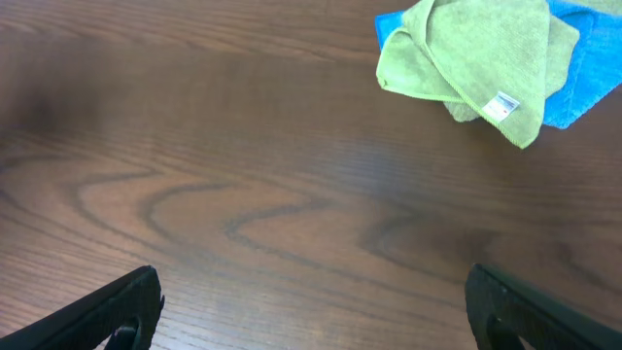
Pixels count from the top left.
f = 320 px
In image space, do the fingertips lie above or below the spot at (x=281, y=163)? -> below
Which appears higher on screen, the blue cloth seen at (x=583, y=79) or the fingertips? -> the blue cloth seen at (x=583, y=79)
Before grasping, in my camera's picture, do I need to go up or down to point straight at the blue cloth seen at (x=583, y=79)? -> up
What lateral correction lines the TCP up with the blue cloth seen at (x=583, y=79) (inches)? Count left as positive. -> -11.0
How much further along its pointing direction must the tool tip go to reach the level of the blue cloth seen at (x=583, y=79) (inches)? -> 10.2
